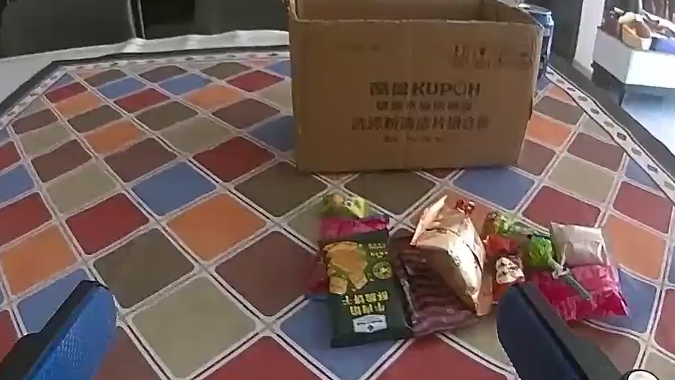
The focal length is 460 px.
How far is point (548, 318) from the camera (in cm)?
8.5
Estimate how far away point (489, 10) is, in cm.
48.7
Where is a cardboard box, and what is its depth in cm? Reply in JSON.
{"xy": [413, 78], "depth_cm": 39.2}
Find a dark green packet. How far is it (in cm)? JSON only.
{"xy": [368, 301], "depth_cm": 28.8}
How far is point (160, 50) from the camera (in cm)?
83.6
